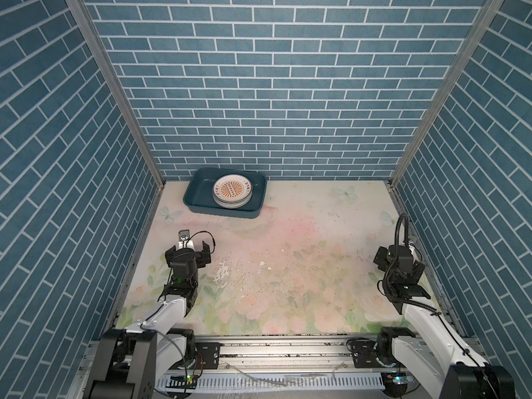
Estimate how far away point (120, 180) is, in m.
0.95
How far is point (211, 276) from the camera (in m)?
0.92
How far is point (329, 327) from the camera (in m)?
0.81
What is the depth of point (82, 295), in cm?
74.8
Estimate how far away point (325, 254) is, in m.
0.98
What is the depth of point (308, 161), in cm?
119.1
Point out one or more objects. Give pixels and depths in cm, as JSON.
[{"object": "orange sunburst plate", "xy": [231, 191], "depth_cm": 113.0}, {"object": "teal plastic bin", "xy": [199, 200], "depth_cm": 116.3}]
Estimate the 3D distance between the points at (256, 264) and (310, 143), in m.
0.58
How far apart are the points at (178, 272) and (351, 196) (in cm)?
87.3
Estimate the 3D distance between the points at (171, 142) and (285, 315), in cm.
87.3
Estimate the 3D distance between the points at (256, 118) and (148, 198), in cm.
65.0
